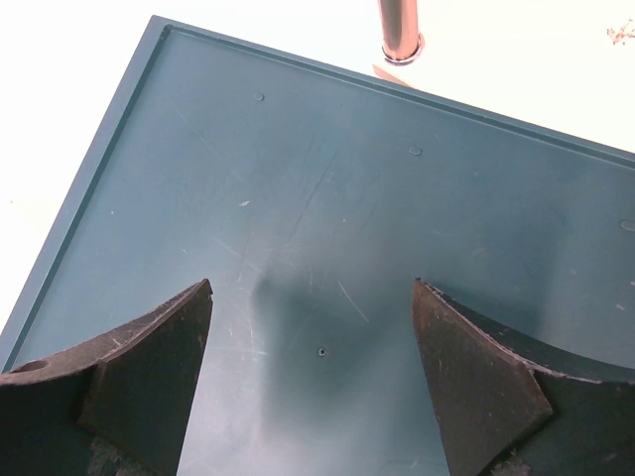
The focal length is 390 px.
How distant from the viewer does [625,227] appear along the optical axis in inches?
5.27

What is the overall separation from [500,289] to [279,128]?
0.380 ft

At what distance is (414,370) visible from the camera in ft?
0.48

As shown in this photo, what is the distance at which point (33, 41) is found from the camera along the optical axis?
0.48 meters

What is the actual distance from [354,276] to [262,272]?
0.04 metres

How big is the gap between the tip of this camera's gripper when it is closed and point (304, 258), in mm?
22

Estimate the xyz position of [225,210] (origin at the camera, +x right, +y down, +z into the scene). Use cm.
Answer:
(-4.2, -1.3, 18.0)

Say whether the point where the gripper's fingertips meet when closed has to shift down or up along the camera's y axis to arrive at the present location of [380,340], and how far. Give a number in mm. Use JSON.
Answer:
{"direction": "down", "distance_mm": 19}

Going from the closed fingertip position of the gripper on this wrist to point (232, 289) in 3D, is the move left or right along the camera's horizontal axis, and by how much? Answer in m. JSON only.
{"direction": "left", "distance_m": 0.035}

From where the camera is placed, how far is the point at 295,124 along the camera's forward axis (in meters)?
0.18

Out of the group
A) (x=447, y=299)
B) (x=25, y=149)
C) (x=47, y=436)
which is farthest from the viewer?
(x=25, y=149)

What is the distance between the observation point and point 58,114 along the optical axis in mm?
448

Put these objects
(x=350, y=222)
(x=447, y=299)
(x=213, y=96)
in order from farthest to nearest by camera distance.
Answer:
(x=213, y=96) → (x=350, y=222) → (x=447, y=299)

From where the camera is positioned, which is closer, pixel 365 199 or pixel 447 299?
pixel 447 299

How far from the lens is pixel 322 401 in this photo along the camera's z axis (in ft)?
0.51

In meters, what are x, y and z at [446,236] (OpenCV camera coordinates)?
(0.051, -0.001, 0.150)

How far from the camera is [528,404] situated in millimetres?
69

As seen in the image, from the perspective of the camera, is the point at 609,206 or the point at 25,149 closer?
the point at 609,206

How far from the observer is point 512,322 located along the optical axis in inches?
5.46

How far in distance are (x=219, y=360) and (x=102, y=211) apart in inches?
4.01

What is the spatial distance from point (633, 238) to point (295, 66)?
15.2 cm

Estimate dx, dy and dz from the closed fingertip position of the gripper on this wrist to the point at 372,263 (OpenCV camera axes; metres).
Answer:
(0.025, -0.011, 0.008)

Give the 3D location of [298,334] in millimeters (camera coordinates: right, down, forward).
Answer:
(-7, 40, 162)

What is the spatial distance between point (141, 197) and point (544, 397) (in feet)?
0.62

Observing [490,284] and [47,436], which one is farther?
[490,284]

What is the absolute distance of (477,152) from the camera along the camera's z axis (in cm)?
15.2

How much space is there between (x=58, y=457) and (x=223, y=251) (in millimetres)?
118
